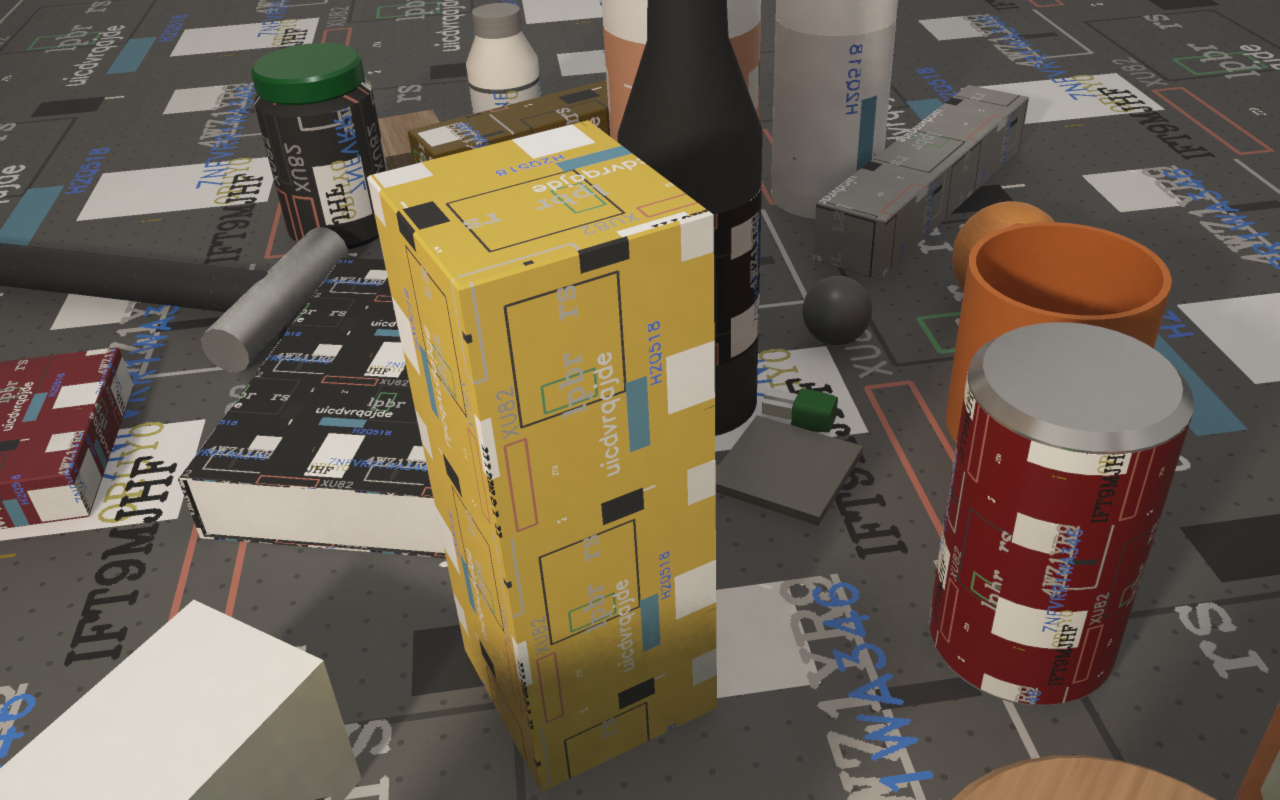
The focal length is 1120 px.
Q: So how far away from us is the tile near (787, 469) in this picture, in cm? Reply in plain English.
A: The tile near (787, 469) sits about 49.4 centimetres away.
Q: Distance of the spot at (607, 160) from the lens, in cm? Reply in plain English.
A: Maybe 30.9 centimetres.
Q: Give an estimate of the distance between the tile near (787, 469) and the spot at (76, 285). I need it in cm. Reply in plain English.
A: Roughly 42.2 centimetres.
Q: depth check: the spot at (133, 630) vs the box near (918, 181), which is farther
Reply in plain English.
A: It's the box near (918, 181).
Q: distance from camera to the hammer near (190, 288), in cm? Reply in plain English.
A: About 61.8 centimetres.
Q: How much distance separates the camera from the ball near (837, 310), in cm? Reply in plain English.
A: That's 55.5 centimetres.
